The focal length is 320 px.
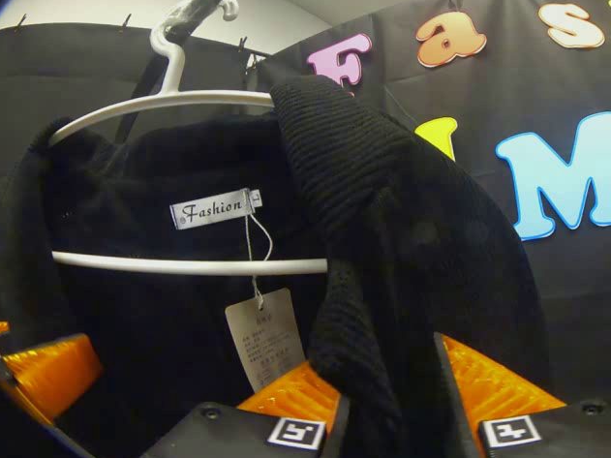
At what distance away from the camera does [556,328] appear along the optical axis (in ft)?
1.64

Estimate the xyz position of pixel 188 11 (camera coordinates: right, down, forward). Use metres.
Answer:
(-0.093, -0.151, 0.142)

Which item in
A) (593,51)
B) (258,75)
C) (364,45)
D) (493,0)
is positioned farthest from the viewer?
(258,75)

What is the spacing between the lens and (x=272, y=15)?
194.4 cm

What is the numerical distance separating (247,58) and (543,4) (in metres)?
1.29

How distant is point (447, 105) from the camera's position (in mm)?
702

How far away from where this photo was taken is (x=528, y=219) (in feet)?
1.84

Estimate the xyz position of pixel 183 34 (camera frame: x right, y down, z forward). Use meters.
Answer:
(-0.098, -0.142, 0.160)

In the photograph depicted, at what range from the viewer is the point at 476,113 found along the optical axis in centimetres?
64.5

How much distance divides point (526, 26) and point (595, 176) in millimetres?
542

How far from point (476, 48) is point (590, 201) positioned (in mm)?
580

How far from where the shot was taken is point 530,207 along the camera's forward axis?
1.826 feet

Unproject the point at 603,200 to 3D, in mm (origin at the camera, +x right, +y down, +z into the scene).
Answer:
(623, -57, 424)

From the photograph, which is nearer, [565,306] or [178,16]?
[178,16]

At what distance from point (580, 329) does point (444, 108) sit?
0.74 metres

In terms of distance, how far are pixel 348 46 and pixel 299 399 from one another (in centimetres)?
117.5

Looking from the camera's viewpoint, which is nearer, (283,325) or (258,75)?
(283,325)

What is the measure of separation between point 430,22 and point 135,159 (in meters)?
1.02

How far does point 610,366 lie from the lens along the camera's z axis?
1.259ft

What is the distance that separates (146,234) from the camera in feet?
0.55

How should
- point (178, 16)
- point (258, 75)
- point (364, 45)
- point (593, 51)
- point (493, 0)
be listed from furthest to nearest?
point (258, 75) → point (364, 45) → point (493, 0) → point (593, 51) → point (178, 16)

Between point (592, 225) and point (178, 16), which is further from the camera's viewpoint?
point (592, 225)

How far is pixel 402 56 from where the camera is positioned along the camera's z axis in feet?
2.62
